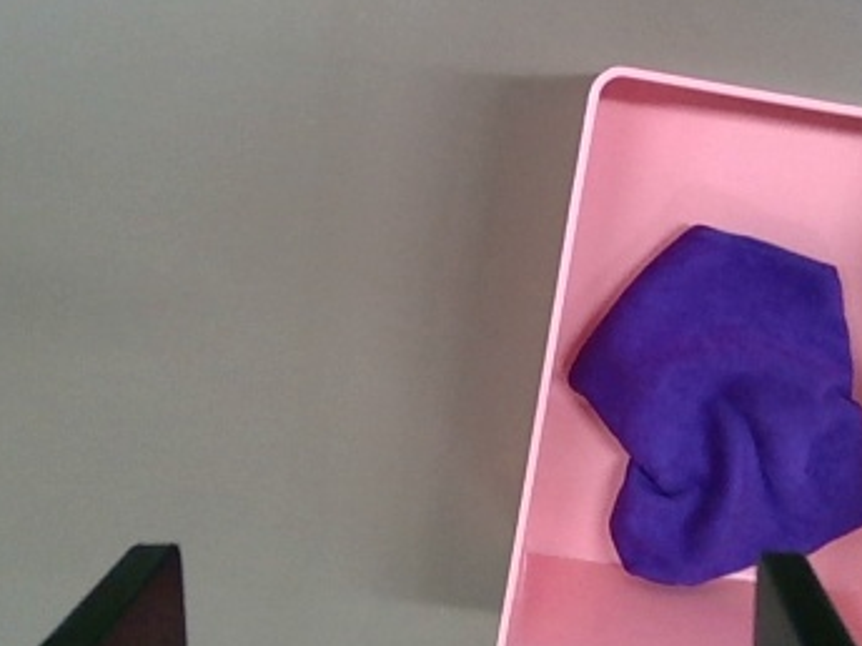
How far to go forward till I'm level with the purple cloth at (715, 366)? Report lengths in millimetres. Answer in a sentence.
The forward offset of the purple cloth at (715, 366) from the gripper's fingertips along the gripper's pointing direction is 389 mm.
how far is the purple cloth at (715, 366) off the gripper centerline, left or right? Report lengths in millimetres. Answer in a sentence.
The off-center distance of the purple cloth at (715, 366) from the gripper centerline is 113 mm to the right.
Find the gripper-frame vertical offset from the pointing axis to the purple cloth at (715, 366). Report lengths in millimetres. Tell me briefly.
It's 71 mm down in the gripper's frame.
